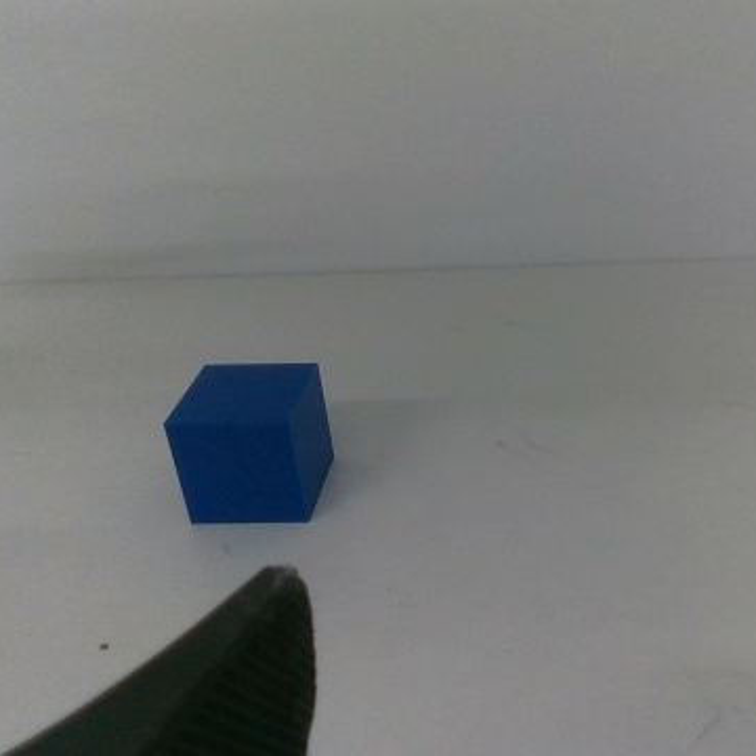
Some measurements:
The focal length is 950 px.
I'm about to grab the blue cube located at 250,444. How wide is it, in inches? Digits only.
2.8
